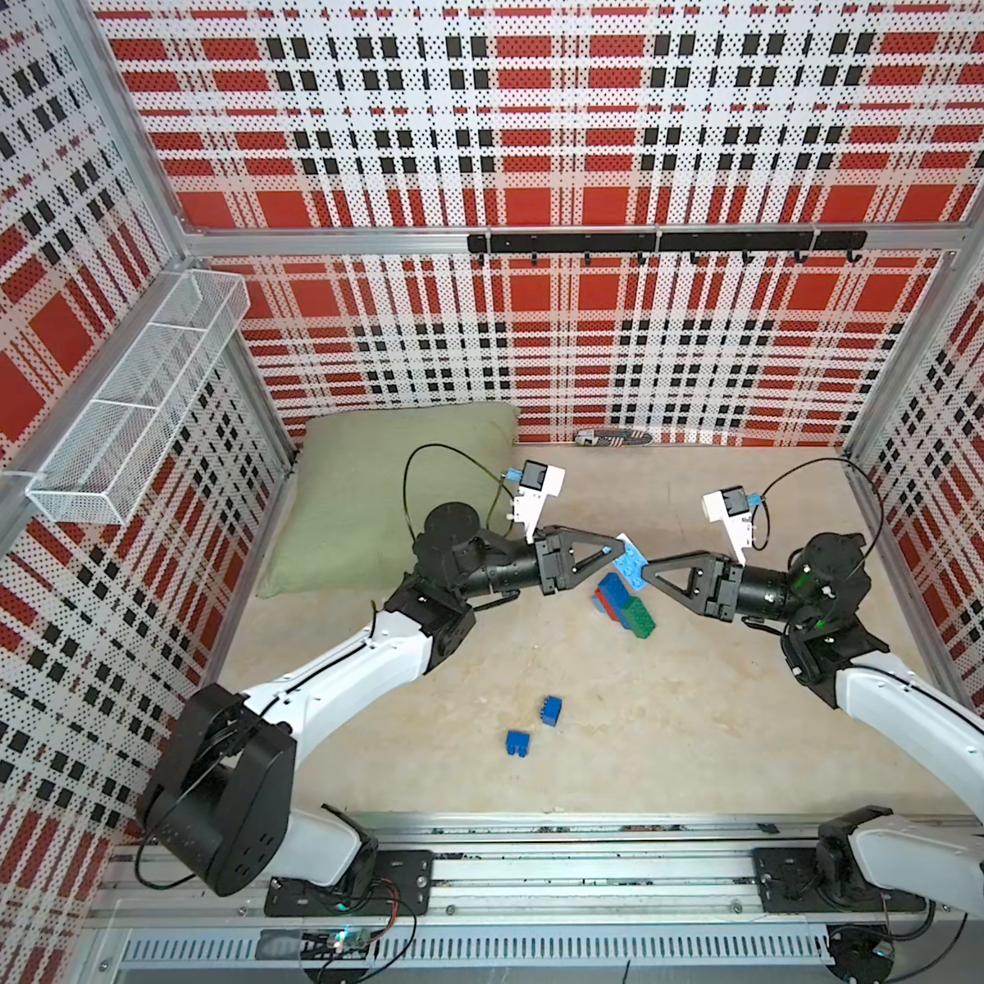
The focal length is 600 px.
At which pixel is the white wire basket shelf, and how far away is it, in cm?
(102, 460), 70.6 cm
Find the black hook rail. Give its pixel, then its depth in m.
(480, 243), 0.896 m
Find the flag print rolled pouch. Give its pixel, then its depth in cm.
(590, 435), 123.0 cm
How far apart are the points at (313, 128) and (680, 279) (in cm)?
58.4
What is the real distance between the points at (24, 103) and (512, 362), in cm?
71.4
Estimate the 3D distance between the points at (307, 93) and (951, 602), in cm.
122.1
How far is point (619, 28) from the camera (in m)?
0.727
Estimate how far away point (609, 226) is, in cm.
93.6
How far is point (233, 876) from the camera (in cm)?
43.0
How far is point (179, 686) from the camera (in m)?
0.922
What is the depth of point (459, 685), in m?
0.922
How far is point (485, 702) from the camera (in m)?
0.904
